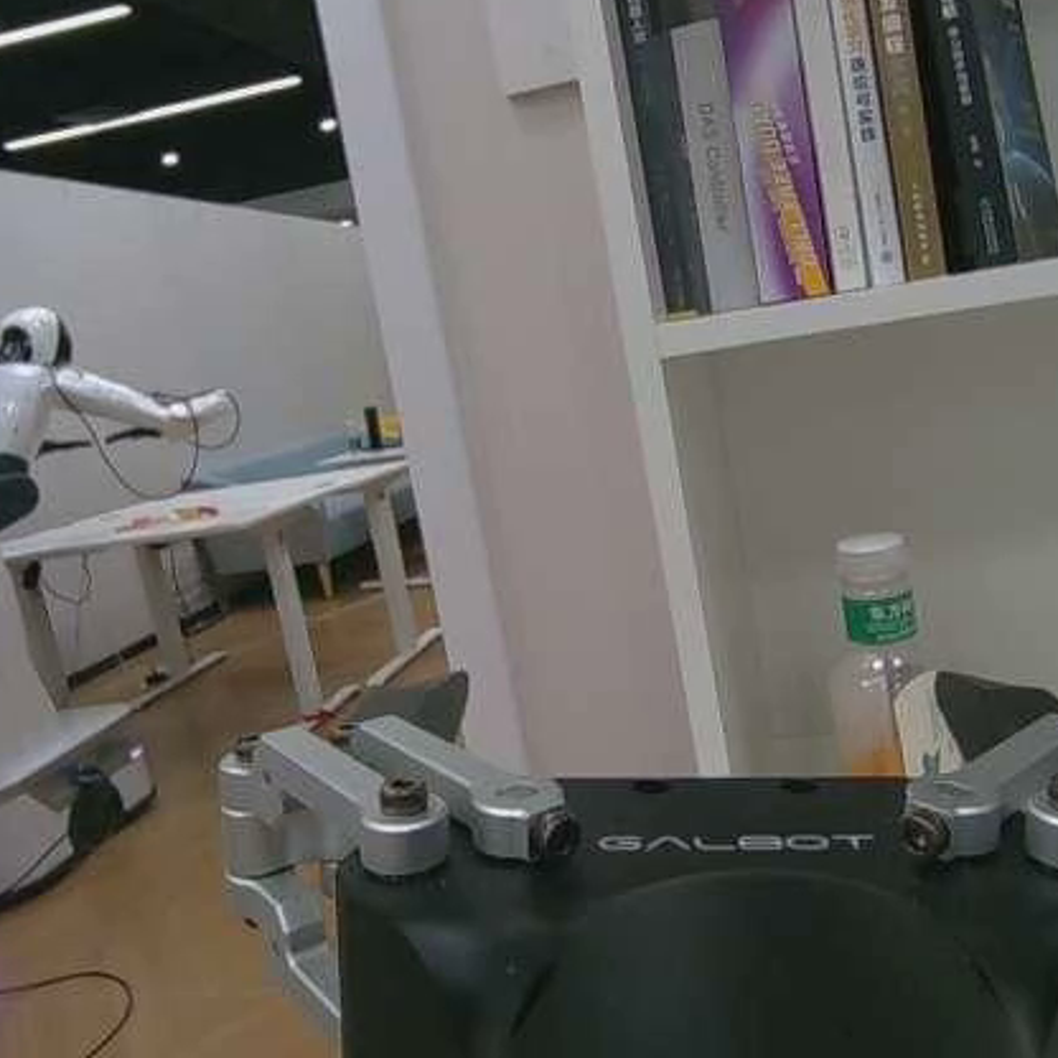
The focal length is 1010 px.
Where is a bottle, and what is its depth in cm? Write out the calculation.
Location: (878, 665)
Edges: (843, 654), (914, 654)
Apparent size = 914 − 843 = 71 px
Physical size ≈ 4.0 cm
Distance = focal length × physical size / apparent size = 1010 × 4.0 / 71 = 56.9 cm
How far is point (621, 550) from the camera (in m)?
0.82
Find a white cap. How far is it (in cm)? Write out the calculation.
Location: (871, 560)
Edges: (838, 559), (909, 559)
Apparent size = 909 − 838 = 71 px
Physical size ≈ 4.0 cm
Distance = focal length × physical size / apparent size = 1010 × 4.0 / 71 = 56.9 cm
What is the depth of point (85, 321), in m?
4.52
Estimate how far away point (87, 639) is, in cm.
419.0
